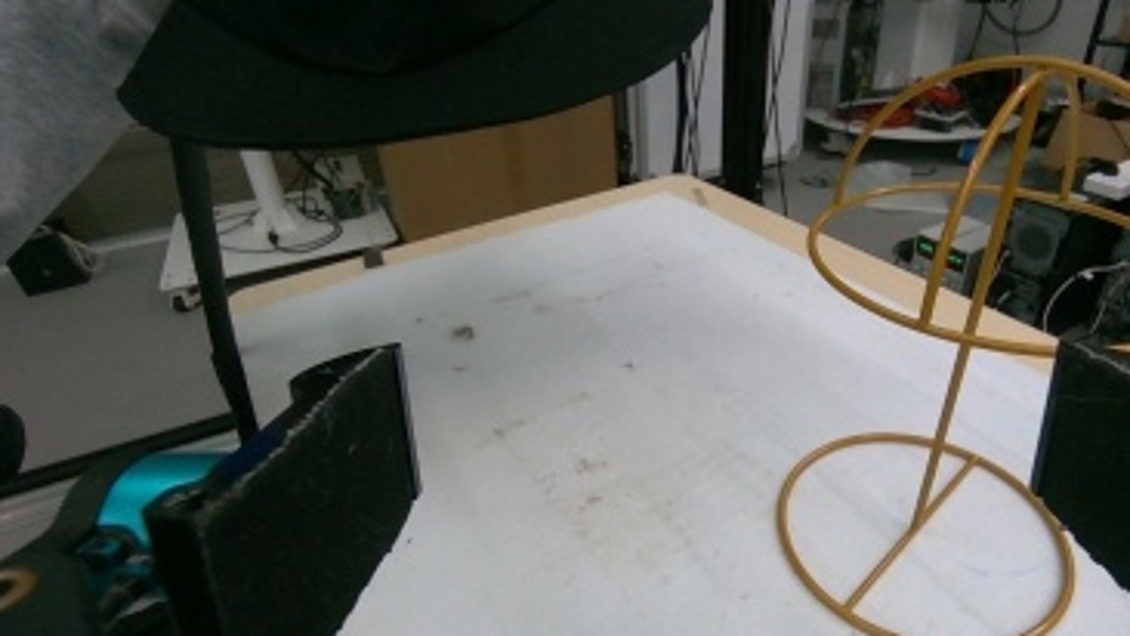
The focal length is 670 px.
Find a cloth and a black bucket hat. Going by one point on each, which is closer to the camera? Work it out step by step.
Cloth: pixel (75, 16), depth ≈ 36.7 cm
Black bucket hat: pixel (294, 60), depth ≈ 31.8 cm
Comparison: 31.8 < 36.7
Closer: black bucket hat
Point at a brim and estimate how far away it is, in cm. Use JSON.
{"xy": [211, 91], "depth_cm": 30.7}
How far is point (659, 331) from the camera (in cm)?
57.8
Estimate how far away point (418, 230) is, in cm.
212.4
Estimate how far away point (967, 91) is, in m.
3.232
